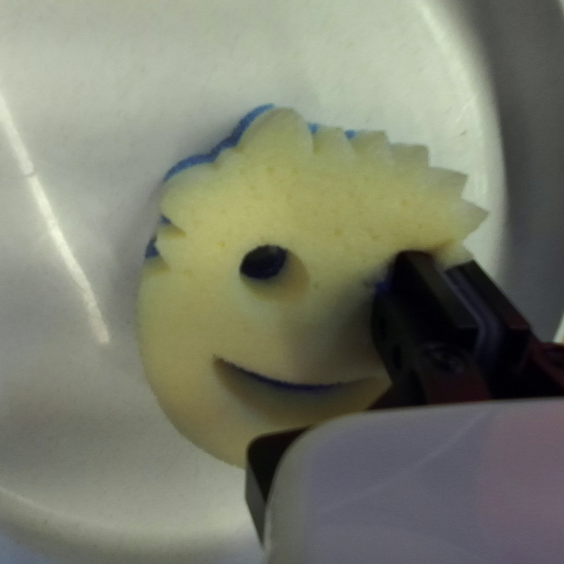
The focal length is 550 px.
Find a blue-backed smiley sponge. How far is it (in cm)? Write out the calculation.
Pixel: (293, 208)
Endpoints: (181, 432), (371, 131)
Apparent size = √((371 − 181)² + (432 − 131)²) = 356 px
Physical size ≈ 10.1 cm
Distance from the camera = focal length × physical size / apparent size = 550 × 10.1 / 356 = 15.6 cm
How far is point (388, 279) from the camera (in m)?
0.148
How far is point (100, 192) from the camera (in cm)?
17.3
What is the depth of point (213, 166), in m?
0.141
